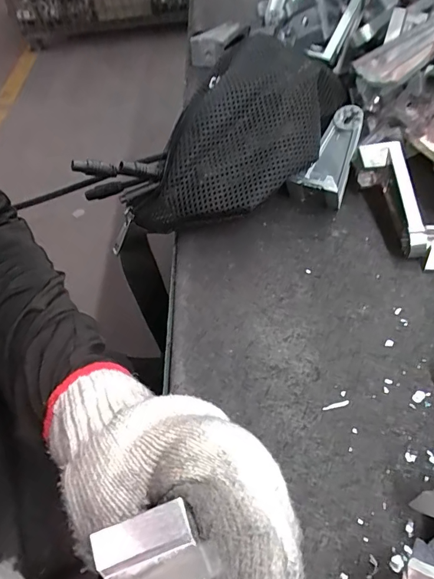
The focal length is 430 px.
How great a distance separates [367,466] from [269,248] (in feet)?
0.569

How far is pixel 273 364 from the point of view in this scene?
0.919 ft

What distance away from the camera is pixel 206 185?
1.081 ft

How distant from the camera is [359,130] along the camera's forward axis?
1.240 feet

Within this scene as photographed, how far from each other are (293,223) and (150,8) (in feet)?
8.289

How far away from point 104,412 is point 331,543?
12.9 centimetres

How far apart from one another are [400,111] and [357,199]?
3.35 inches

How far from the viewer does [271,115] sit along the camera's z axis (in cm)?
34.2

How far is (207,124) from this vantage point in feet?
1.095

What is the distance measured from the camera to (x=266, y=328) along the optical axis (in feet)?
0.979

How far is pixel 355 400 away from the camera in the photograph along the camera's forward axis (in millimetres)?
259

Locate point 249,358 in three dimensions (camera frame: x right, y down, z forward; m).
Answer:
(0.021, 0.045, 0.284)

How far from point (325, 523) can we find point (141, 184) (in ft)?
0.865

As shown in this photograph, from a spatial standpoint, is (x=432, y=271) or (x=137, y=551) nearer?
(x=137, y=551)

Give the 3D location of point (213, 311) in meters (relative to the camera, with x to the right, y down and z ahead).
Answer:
(-0.002, 0.016, 0.311)

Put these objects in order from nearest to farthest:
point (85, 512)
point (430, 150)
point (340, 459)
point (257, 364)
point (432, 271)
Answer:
point (85, 512), point (340, 459), point (257, 364), point (432, 271), point (430, 150)

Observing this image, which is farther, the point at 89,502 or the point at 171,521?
the point at 89,502

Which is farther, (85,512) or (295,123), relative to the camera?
(295,123)

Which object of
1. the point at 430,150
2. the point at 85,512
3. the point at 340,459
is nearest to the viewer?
the point at 85,512

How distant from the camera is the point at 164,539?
139 mm

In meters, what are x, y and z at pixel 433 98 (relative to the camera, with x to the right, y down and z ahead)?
(0.181, -0.160, 0.363)

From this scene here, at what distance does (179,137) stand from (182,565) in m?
0.284

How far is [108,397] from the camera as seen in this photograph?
21.0 cm
